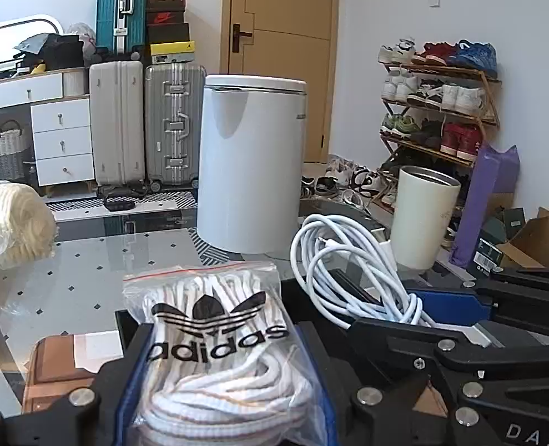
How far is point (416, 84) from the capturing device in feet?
5.239

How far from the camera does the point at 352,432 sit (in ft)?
0.231

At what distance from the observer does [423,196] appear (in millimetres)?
388

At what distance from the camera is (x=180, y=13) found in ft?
5.527

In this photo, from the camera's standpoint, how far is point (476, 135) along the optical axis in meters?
1.341

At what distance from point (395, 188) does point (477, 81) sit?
0.832 meters

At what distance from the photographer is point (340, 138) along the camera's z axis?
262.3 centimetres

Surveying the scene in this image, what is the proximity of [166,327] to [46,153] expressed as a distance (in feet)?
6.370

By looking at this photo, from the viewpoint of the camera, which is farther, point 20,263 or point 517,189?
point 517,189

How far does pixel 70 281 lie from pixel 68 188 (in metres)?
1.721

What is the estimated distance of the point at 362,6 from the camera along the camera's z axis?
6.909ft

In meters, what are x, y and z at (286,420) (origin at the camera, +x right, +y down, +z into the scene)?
(0.005, 0.055, 0.084)

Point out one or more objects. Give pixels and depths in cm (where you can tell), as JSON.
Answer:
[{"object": "cream tumbler", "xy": [424, 218], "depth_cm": 39.9}, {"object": "white bin-like appliance", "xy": [252, 162], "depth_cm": 40.5}, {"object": "glass table", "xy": [63, 273]}]

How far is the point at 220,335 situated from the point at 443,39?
209.3cm

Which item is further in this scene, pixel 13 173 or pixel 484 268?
pixel 13 173

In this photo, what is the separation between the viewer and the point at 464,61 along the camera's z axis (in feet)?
4.114

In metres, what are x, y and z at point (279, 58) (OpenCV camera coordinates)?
(0.069, -1.235, 2.353)

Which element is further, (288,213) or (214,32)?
(214,32)
